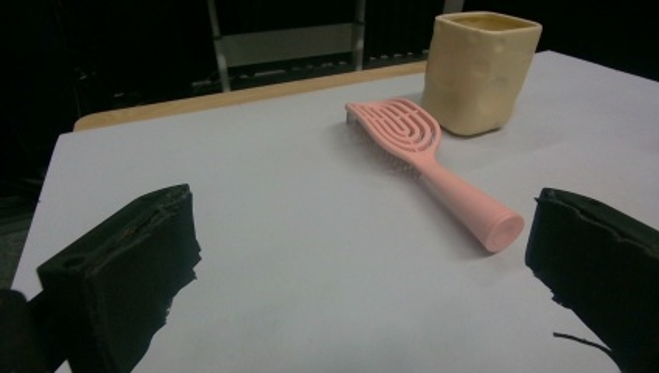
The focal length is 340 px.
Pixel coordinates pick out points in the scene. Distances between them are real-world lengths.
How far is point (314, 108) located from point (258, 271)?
25.9 cm

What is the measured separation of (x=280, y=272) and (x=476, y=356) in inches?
4.95

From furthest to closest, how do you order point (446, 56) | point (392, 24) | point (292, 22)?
point (392, 24) → point (292, 22) → point (446, 56)

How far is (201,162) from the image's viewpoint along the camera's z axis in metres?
0.33

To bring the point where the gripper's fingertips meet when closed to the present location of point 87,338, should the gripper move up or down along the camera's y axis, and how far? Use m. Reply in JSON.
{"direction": "down", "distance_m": 0.018}

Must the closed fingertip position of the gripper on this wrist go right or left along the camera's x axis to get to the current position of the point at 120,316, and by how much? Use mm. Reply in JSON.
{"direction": "left", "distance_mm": 48}

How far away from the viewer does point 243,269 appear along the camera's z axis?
22.7 centimetres

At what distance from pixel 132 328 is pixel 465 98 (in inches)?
13.70

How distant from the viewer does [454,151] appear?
349 millimetres

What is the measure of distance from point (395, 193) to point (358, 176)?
3.9 cm

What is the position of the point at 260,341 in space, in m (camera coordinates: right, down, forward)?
(-0.039, 0.086, 0.188)

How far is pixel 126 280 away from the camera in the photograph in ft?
0.21

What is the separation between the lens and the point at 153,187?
29.6cm

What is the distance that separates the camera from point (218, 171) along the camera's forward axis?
1.037ft

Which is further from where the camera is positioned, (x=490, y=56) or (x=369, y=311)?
(x=490, y=56)

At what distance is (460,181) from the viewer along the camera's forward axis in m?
0.26

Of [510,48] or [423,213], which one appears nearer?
[423,213]

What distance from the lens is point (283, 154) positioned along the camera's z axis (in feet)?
1.12

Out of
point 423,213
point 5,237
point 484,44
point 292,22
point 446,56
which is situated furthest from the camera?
point 292,22

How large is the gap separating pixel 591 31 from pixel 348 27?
47.50 inches

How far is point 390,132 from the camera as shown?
0.31m

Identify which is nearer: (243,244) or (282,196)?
(243,244)

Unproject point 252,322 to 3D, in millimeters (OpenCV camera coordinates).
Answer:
(-45, 79, 197)

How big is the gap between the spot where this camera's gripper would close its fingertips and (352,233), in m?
0.14

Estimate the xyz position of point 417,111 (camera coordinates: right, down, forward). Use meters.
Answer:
(0.089, -0.077, 0.344)

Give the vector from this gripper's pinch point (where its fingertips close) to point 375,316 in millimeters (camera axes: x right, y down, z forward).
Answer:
(18, 70, 88)

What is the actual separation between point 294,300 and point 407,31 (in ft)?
8.25
